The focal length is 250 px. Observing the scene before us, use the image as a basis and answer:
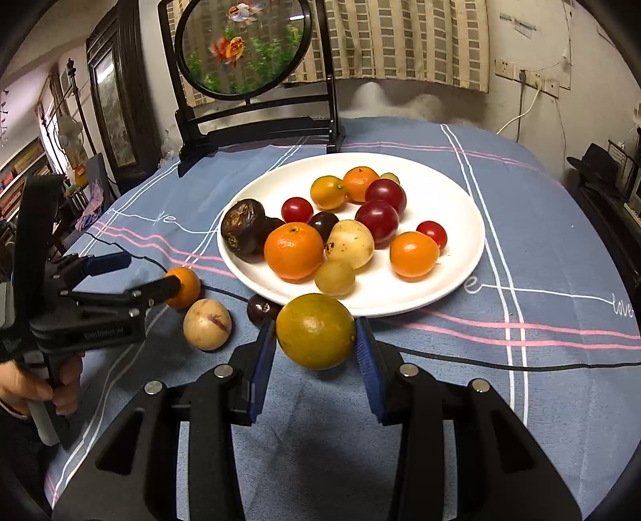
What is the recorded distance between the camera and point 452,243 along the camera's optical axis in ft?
0.654

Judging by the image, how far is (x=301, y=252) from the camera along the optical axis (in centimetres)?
17.5

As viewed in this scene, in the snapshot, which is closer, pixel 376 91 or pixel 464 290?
pixel 464 290

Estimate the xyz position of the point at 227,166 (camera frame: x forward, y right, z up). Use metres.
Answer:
(0.420, -0.171, 0.180)

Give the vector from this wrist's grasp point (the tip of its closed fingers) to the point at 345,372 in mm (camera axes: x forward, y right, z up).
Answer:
(15, 16, -34)

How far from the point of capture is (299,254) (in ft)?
0.574

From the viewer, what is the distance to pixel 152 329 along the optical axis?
18.5 centimetres

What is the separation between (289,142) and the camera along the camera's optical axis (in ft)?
1.558

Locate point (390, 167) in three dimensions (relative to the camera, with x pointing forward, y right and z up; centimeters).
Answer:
(28.9, 9.3, 11.9)

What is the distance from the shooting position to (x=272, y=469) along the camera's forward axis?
0.104m

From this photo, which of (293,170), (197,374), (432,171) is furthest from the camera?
(293,170)

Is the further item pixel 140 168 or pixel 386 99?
pixel 140 168

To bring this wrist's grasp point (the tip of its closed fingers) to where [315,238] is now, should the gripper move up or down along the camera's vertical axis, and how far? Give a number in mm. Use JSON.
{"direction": "up", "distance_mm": 54}

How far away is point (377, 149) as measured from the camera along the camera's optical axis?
0.373 m

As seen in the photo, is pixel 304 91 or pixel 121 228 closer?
pixel 121 228

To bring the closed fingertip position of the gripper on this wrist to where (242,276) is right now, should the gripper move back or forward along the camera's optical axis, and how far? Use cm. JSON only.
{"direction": "forward", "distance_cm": 3.7}

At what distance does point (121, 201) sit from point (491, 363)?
0.638m

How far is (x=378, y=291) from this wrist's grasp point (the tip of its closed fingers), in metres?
0.070

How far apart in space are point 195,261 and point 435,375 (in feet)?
0.800

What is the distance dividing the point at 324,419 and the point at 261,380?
72 millimetres

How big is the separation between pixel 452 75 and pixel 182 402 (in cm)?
100.8

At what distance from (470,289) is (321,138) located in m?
0.428

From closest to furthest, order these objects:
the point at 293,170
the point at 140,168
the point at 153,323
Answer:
the point at 153,323 → the point at 293,170 → the point at 140,168

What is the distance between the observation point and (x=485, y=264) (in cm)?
18.2

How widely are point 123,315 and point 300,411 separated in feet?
0.396

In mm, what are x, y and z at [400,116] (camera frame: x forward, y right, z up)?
(870, 349, 615)

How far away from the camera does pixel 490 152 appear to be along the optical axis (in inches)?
12.95
